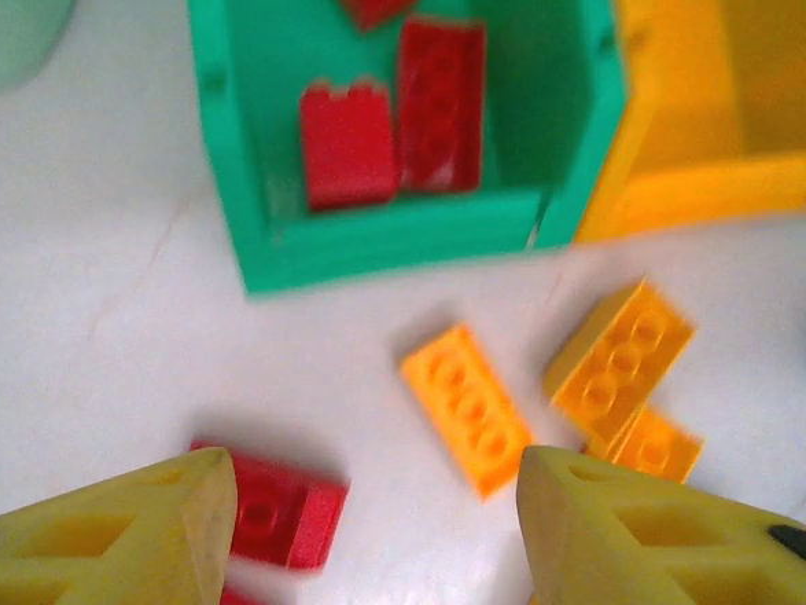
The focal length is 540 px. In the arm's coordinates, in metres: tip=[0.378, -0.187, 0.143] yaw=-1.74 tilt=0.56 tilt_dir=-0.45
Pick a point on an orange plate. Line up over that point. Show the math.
Orange plate: at (466, 409)
Where the gripper would land: (322, 388)
Gap right in the picture ~ 0.056 m
Gap up in the picture ~ -0.009 m
Picture right, in the arm's axes = (cos(yaw), sin(yaw)) = (cos(-1.74), sin(-1.74)) = (-0.168, -0.986)
Picture up, in the arm's axes = (-sin(yaw), cos(yaw)) = (0.986, -0.168)
Move = gap right * picture right + gap up * picture up = 0.056 * (-0.168, -0.986) + (-0.009) * (0.986, -0.168) = (-0.018, -0.054) m
Target = tip + move = (0.378, -0.187) + (-0.018, -0.054) = (0.360, -0.241) m
Length of the move = sqrt((-0.018)**2 + (-0.054)**2) = 0.057 m
Lined up before the move (within 0.02 m)? 0.057 >= 0.02, so no
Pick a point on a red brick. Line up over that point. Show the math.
Red brick: at (272, 509)
Where the gripper would land: (322, 388)
Gap right in the picture ~ -0.020 m
Gap up in the picture ~ -0.039 m
Picture right, in the arm's axes = (cos(yaw), sin(yaw)) = (cos(-1.74), sin(-1.74)) = (-0.168, -0.986)
Picture up, in the arm's axes = (-sin(yaw), cos(yaw)) = (0.986, -0.168)
Move = gap right * picture right + gap up * picture up = -0.020 * (-0.168, -0.986) + (-0.039) * (0.986, -0.168) = (-0.035, 0.026) m
Target = tip + move = (0.378, -0.187) + (-0.035, 0.026) = (0.343, -0.161) m
Length of the move = sqrt((-0.035)**2 + 0.026**2) = 0.044 m
Lined up before the move (within 0.02 m)? 0.044 >= 0.02, so no
